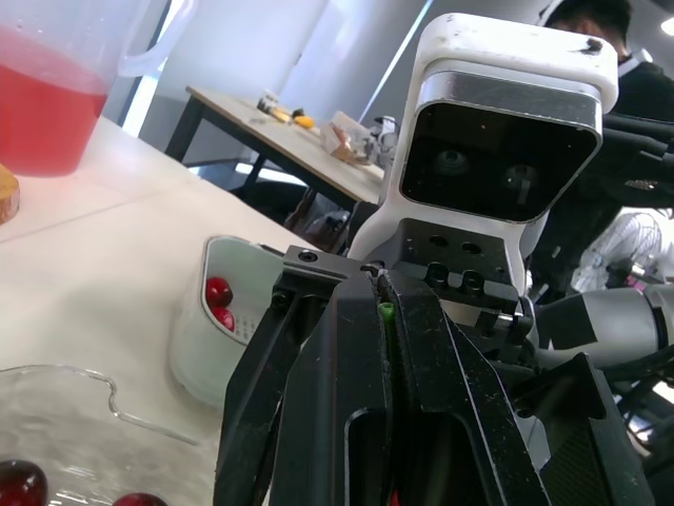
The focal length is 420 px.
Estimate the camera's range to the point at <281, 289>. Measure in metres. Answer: 0.114 m or so.
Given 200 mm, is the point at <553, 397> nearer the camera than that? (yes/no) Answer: Yes.
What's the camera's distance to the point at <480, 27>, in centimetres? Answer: It's roughly 9.9 cm from the lens.
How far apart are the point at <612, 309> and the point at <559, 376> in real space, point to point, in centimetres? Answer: Around 27.5 cm.
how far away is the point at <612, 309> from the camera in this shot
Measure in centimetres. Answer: It's about 32.5 cm away.
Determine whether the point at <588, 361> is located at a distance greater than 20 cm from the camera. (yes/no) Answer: No.
